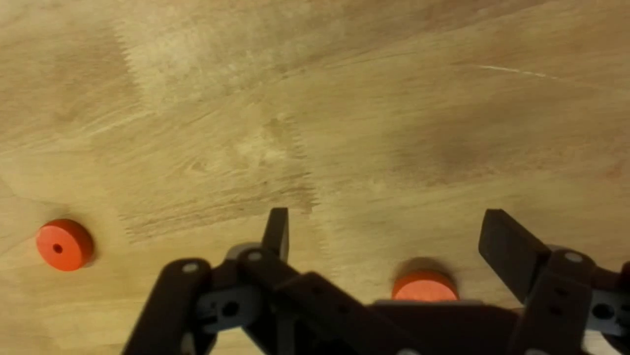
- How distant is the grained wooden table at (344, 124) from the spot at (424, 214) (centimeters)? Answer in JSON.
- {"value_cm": 6.6}
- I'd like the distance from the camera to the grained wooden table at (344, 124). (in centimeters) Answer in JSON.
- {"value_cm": 19.1}
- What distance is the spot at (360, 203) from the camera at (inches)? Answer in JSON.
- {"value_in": 8.0}
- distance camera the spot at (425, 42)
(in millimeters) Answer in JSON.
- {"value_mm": 171}
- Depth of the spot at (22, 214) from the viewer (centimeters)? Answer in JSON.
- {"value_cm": 25.5}
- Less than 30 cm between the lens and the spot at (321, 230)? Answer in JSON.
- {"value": true}
